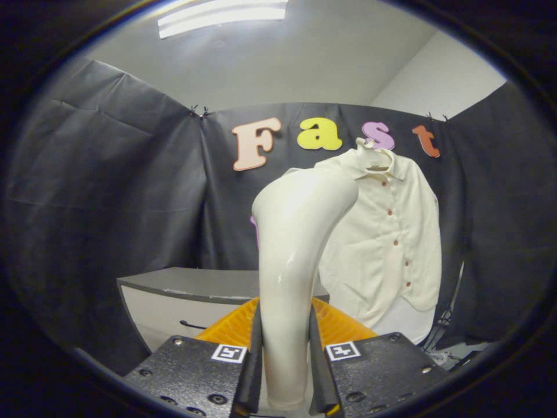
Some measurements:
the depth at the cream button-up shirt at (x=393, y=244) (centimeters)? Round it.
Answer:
45 cm.
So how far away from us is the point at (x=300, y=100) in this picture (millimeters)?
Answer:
2067 mm.
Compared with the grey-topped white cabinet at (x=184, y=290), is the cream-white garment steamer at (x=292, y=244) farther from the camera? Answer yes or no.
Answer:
No.
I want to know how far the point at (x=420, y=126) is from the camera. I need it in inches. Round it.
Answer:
35 in.
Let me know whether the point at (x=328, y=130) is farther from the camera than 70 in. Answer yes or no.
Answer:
No.
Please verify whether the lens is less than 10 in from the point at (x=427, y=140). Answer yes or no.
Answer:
No.
